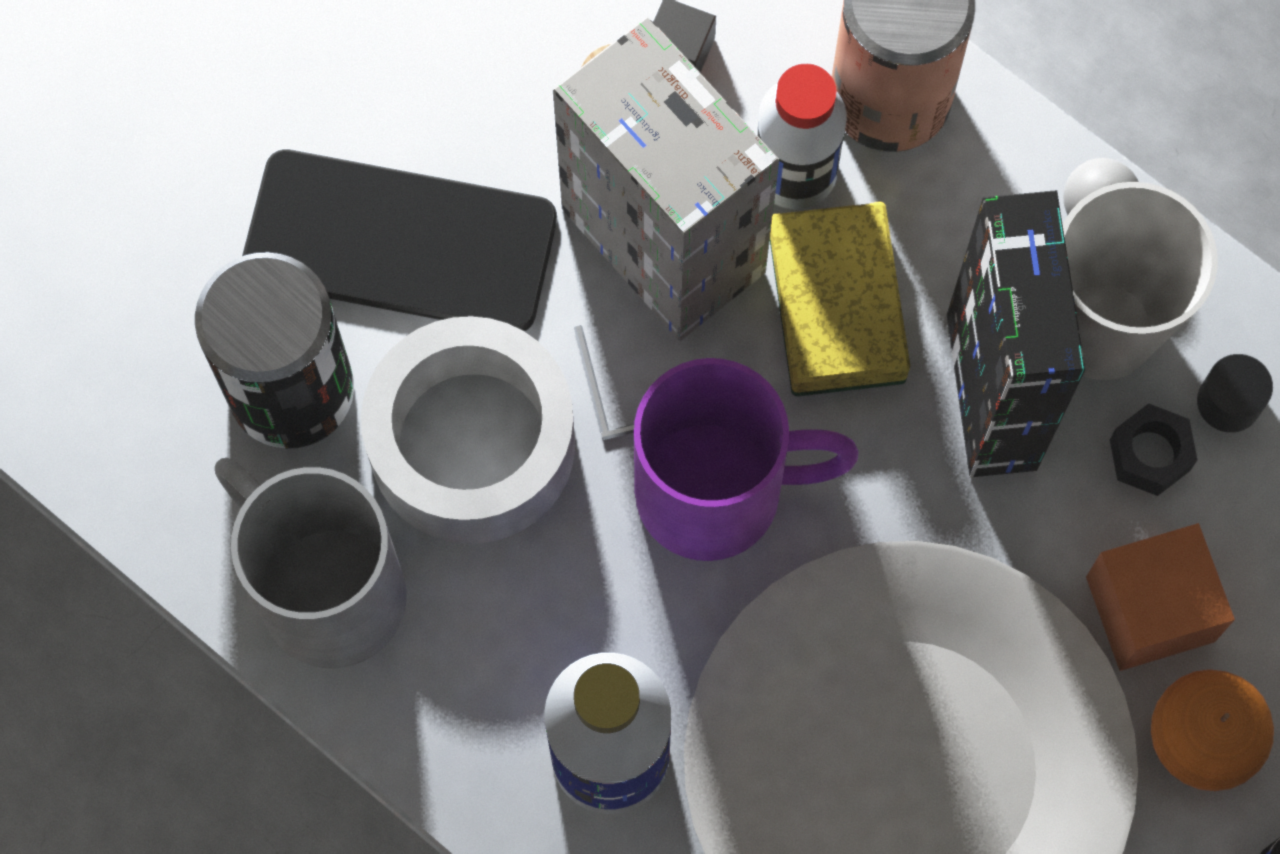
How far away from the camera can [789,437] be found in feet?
4.562

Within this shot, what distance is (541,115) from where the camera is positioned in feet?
5.047

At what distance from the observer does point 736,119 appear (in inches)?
53.73

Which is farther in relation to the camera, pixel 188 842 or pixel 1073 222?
pixel 188 842

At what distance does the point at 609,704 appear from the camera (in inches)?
50.85

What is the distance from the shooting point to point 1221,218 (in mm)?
2269

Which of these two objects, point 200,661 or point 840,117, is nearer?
point 840,117

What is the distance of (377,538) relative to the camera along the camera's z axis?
1445mm

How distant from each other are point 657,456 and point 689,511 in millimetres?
104

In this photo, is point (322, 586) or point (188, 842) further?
point (188, 842)

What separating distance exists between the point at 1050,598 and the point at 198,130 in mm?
516

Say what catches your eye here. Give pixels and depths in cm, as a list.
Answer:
- box (664, 177): 135.6 cm
- mug (316, 562): 146.3 cm

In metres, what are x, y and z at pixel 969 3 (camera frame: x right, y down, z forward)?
(0.164, -0.211, 1.424)

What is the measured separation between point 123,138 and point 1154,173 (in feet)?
3.329

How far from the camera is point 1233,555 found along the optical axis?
4.815ft

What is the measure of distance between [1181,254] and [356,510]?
431 millimetres

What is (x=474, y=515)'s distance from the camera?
1425mm

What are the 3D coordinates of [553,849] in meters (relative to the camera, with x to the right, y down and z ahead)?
(-0.043, 0.210, 1.425)
